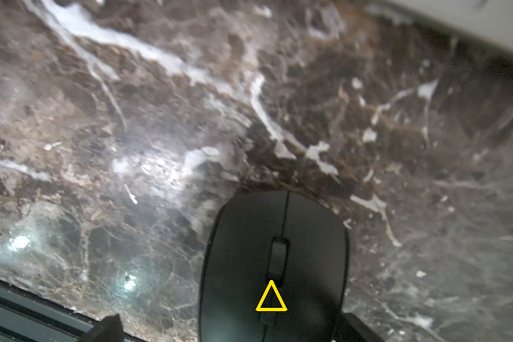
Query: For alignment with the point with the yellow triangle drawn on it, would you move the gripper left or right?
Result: Right
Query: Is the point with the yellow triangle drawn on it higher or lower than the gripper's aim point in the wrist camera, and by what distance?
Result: Up 1.7 cm
